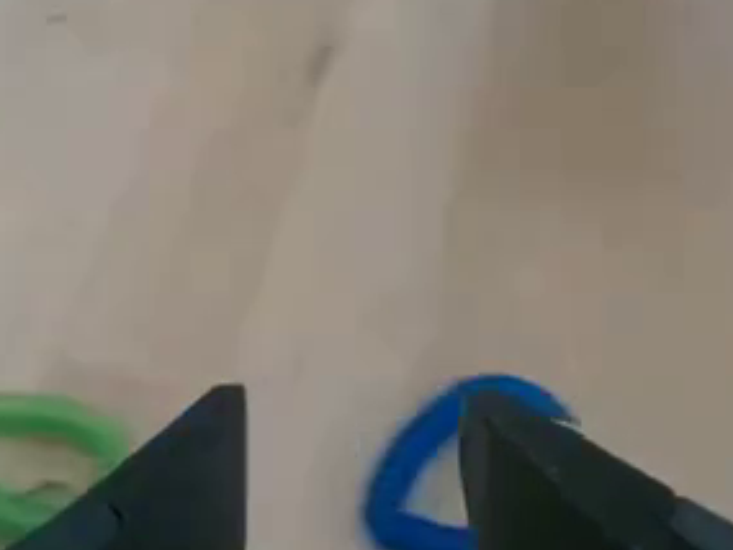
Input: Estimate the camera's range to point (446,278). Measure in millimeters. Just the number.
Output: 242
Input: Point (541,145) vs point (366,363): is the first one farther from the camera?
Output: Yep.
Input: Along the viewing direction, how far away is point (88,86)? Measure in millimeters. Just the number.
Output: 256
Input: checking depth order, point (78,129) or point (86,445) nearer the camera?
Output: point (86,445)
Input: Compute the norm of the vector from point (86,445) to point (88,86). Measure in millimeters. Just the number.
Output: 119
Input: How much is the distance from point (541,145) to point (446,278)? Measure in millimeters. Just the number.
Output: 59
